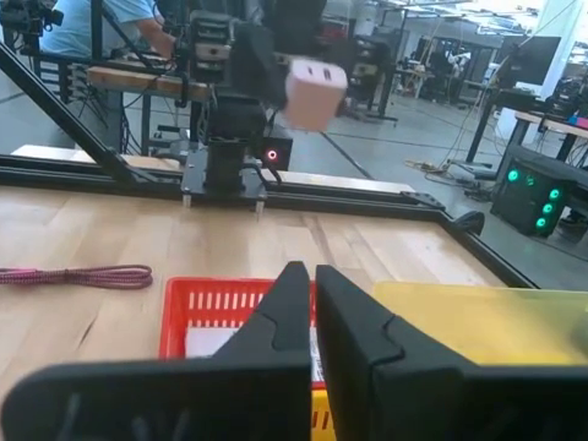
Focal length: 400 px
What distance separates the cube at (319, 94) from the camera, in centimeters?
Approximately 30.4 cm.
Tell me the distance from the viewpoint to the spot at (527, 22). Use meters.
Its depth is about 3.974 m.
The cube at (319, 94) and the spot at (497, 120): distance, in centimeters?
About 443.9 cm apart.
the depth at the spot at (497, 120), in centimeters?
Around 411.6 cm.
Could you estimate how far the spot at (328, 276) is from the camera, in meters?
0.095 m from the camera.
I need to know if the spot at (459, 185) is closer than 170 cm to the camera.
no
